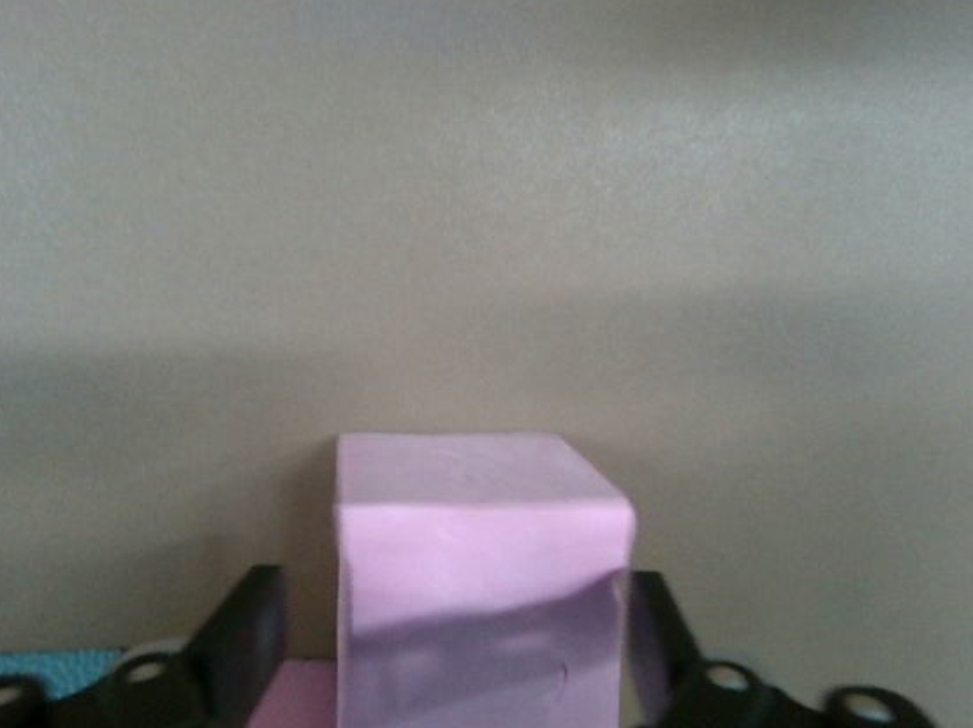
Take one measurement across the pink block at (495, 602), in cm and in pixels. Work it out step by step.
Real span: about 6.0 cm
Edge pixels: (340, 602), (618, 602)
Span in the image = 618 - 340 = 278 px
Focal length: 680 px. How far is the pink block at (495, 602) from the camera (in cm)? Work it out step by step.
Distance = focal length * real span / span in the image = 680 * 6.0 / 278 = 14.7 cm
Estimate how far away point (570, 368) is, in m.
0.20
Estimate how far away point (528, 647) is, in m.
0.15
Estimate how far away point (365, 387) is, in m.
0.19
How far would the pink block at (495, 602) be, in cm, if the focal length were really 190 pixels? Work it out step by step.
Distance = focal length * real span / span in the image = 190 * 6.0 / 278 = 4.1 cm
